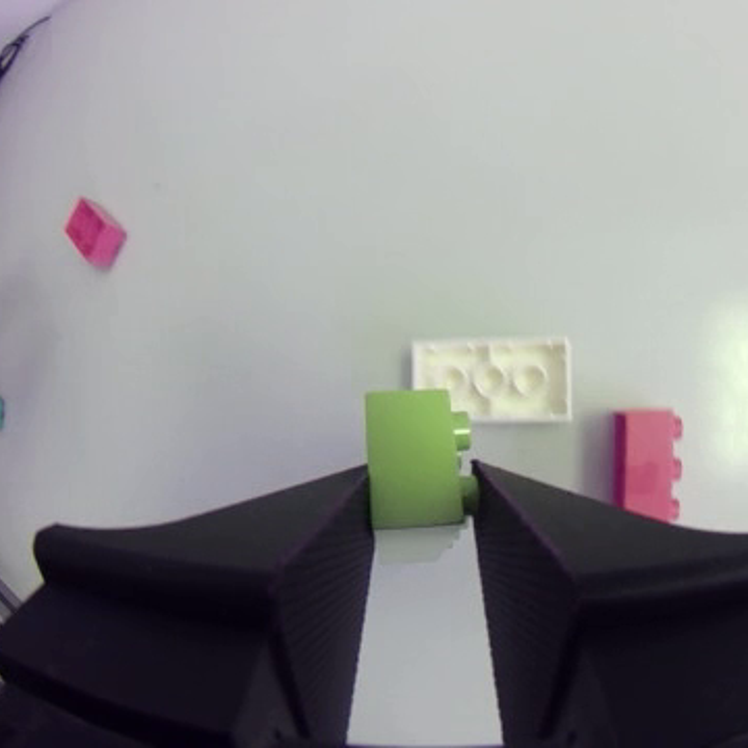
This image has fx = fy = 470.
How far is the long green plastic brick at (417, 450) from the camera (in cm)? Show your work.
True span ≈ 3.4 cm
Endpoints: (414, 391), (423, 525)
Span in pixels = sqrt((423 - 414)^2 + (525 - 391)^2) = 134 px
Depth = focal length * true span / span in pixels = 470 * 3.4 / 134 = 11.9 cm
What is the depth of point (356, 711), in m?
0.203
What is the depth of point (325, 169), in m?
0.244
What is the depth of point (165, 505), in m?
0.249
